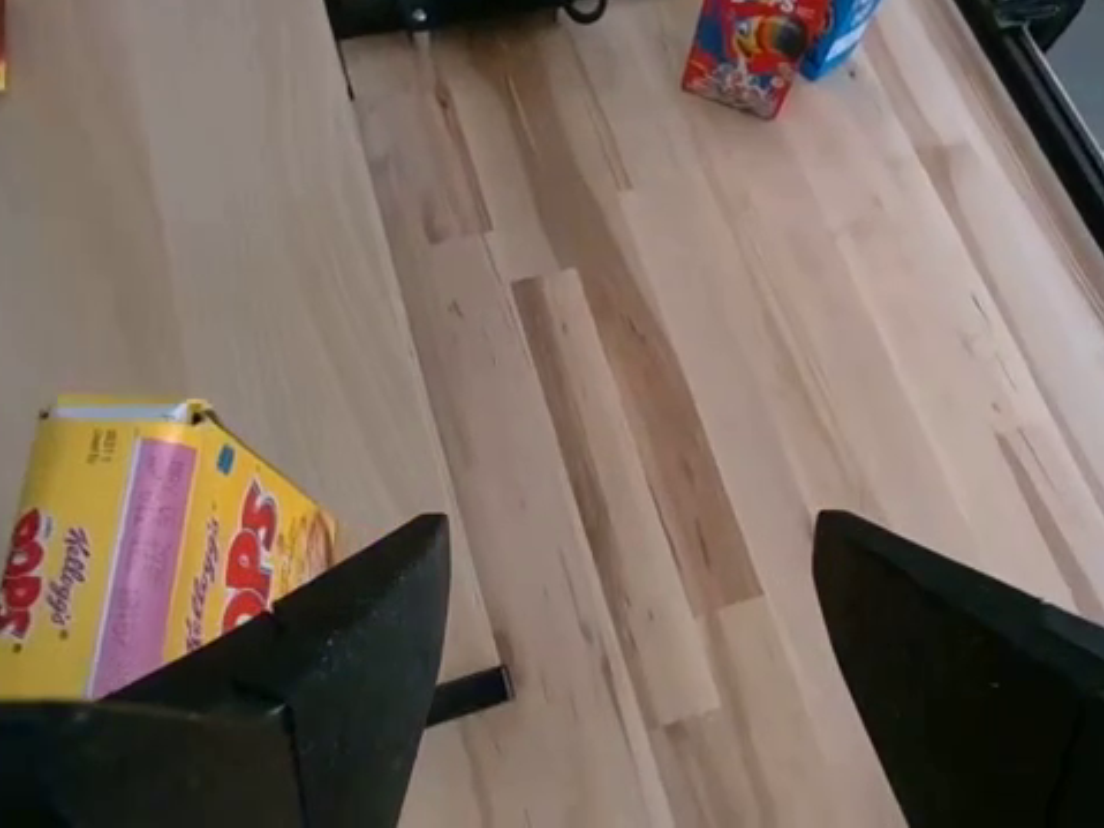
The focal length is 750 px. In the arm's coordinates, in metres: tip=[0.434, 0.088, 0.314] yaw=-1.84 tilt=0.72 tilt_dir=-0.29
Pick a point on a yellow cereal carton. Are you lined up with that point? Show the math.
Yellow cereal carton: pixel (169, 531)
Spot straight below the gripper: (573, 659)
Error right in the picture ≈ -0.094 m
Error up in the picture ≈ 0.010 m
Picture right, in the arm's axes = (cos(yaw), sin(yaw)) = (cos(-1.84), sin(-1.84)) = (-0.266, -0.964)
Picture up, in the arm's axes = (-sin(yaw), cos(yaw)) = (0.964, -0.266)
Move = error right × picture right + error up × picture up = -0.094 × (-0.266, -0.964) + 0.010 × (0.964, -0.266) = (0.035, 0.088) m
Target = tip + move = (0.434, 0.088) + (0.035, 0.088) = (0.469, 0.176) m
Distance to move = √(0.035² + 0.088²) = 0.095 m
Lined up (within 0.02 m)? 0.095 ≥ 0.02, so no
